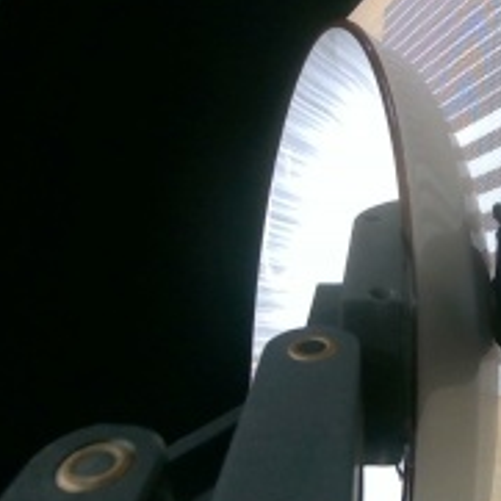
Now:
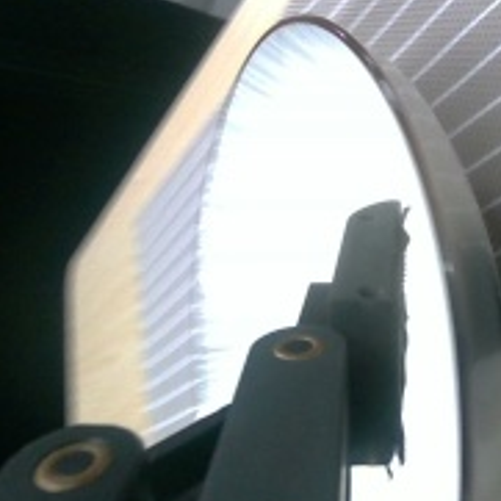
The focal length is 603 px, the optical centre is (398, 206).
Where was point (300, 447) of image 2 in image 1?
on the gripper
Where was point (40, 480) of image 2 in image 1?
on the gripper
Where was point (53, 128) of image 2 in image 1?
out of view
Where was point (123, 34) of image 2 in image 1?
out of view
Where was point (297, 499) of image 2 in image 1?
on the gripper
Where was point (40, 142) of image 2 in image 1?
out of view
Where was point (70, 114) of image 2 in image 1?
out of view
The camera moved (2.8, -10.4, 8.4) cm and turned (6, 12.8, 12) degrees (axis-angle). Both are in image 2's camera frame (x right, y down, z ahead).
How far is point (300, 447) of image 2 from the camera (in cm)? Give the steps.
Match in image 1: it moves with the camera, so can't triangulate
Depth ≈ 5.5 cm
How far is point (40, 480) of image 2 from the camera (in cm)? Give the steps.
Match in image 1: it moves with the camera, so can't triangulate
Depth ≈ 5.4 cm
